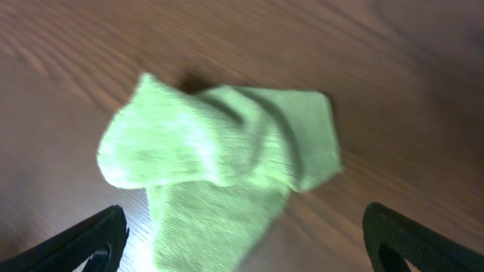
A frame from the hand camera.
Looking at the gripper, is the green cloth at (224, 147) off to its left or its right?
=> left
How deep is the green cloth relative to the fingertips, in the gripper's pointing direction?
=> roughly 11.8 centimetres
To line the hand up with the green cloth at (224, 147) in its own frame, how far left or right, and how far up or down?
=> left by 1.4 centimetres, down by 2.8 centimetres
